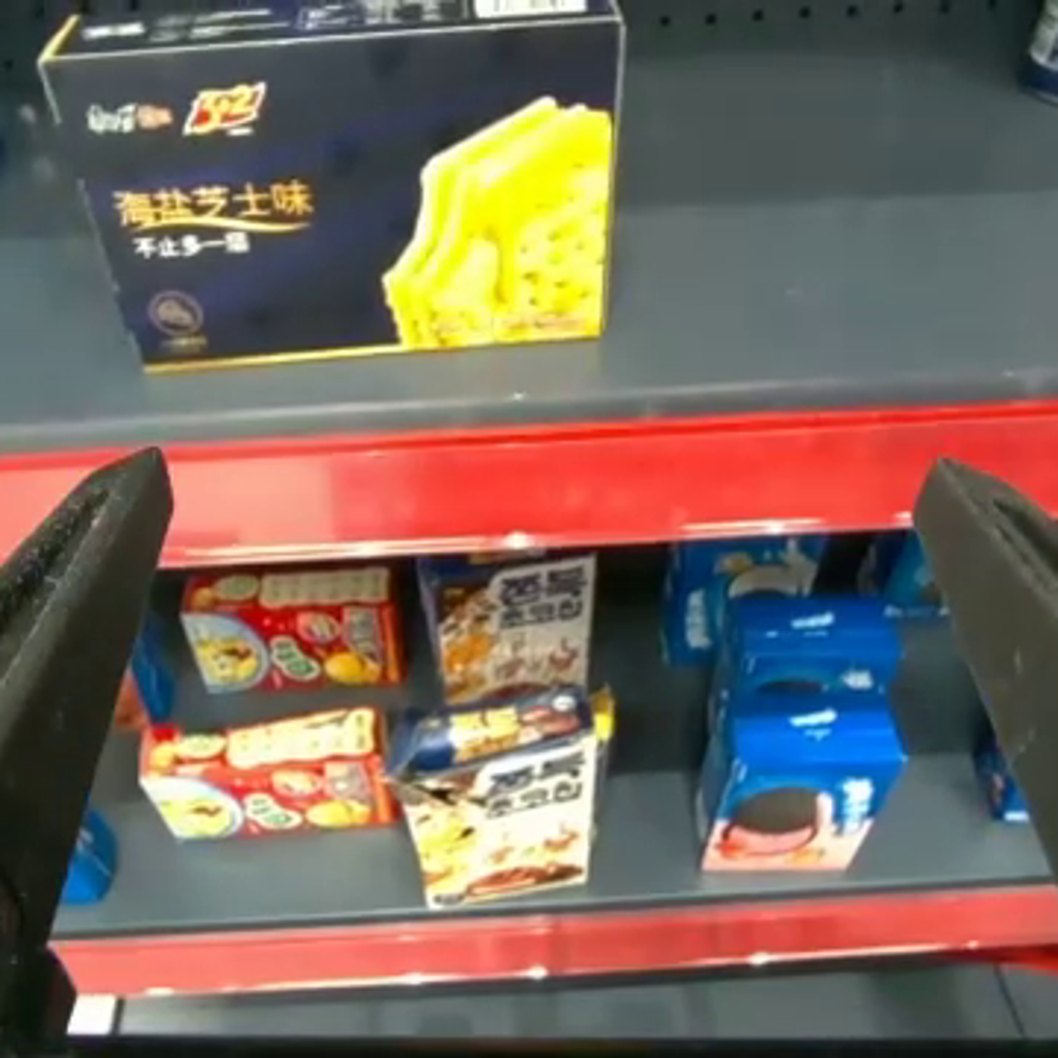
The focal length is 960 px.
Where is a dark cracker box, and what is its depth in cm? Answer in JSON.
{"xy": [365, 177], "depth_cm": 27.5}
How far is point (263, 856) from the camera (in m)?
0.603
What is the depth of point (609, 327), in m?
0.308
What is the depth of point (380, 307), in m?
0.302
